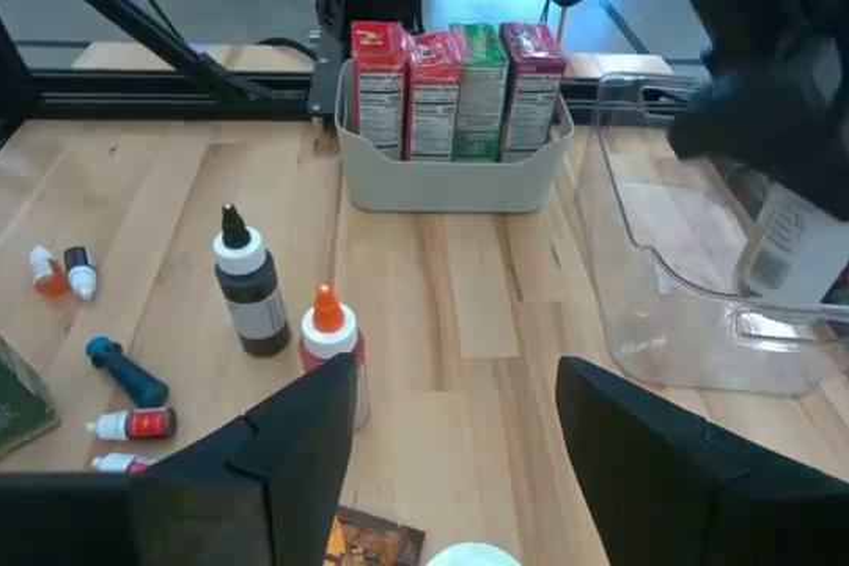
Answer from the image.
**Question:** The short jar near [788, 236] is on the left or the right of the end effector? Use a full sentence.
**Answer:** The side of the gripper that the short jar near [788, 236] is on is the right.

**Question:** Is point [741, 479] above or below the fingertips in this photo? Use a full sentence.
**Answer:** Point [741, 479] appears below the fingertips in the photo.

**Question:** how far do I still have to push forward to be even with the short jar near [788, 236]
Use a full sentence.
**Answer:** The approach-axis offset between the TCP and the short jar near [788, 236] is 194 mm.

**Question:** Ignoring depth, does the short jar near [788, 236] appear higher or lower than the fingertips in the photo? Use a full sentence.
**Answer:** In the photo, the short jar near [788, 236] appears higher than the fingertips.

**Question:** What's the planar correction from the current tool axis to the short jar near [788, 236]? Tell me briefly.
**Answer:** Shift 207 mm right and 22 mm down.

